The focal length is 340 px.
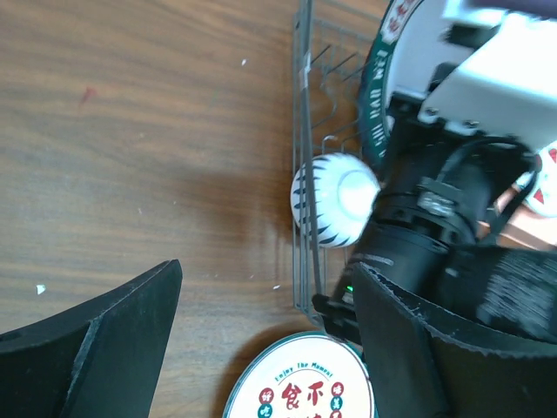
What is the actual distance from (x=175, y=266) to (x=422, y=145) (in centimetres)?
14.7

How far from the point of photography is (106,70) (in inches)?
13.52

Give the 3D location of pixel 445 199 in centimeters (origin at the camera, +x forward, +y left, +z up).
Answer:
(17.5, -8.3, 0.6)

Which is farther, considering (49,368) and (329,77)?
(329,77)

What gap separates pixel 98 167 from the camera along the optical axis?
33.1 cm

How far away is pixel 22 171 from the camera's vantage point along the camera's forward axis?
30.4 centimetres

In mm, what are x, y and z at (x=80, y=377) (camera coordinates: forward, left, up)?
(75, 45, -37)

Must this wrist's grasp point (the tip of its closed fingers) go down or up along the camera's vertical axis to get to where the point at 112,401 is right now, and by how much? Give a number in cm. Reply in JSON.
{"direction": "down", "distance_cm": 2.5}

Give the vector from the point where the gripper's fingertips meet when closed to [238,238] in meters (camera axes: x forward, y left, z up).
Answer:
(0.238, 0.044, -0.005)

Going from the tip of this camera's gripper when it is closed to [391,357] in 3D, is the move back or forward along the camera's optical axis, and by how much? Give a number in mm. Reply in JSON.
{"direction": "back", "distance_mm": 53}

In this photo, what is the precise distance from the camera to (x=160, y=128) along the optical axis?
0.361 metres

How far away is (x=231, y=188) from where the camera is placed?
15.27 inches

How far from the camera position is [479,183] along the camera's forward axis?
0.609 feet

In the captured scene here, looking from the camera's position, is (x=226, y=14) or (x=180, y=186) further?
(x=226, y=14)

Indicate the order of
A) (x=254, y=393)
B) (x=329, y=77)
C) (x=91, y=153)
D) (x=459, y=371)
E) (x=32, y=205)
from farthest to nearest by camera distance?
(x=329, y=77) > (x=254, y=393) > (x=91, y=153) > (x=32, y=205) > (x=459, y=371)

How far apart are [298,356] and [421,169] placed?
0.289m

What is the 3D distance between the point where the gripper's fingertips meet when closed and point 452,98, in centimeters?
11.5

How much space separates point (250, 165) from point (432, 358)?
0.349 metres

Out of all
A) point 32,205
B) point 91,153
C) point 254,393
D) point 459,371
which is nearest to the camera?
point 459,371

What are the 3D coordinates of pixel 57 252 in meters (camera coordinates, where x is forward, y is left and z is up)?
(0.309, 0.209, -0.038)

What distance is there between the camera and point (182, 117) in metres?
0.372

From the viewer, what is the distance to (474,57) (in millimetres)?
130

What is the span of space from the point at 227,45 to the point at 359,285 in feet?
1.204

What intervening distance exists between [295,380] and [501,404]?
1.241 ft

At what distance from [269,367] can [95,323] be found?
328mm

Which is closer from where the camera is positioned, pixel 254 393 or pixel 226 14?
pixel 254 393

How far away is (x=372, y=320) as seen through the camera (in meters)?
0.115
